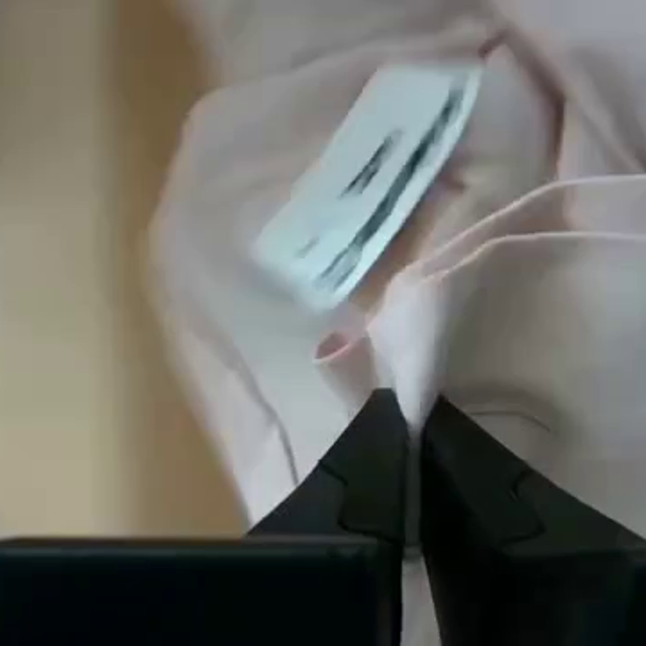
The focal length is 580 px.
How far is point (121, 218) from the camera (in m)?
0.177
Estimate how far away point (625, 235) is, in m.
0.127
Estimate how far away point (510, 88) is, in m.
0.137
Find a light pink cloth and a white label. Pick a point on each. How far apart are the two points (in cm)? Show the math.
Light pink cloth: pixel (609, 293), depth ≈ 12.7 cm
White label: pixel (322, 243), depth ≈ 14.6 cm
Gap across the image ≈ 6.5 cm
Depth gap = 14.6 − 12.7 = 1.9 cm
Straight-line distance = √(gap across the image² + depth gap²) = √(6.5² + 1.9²) = 6.8 cm
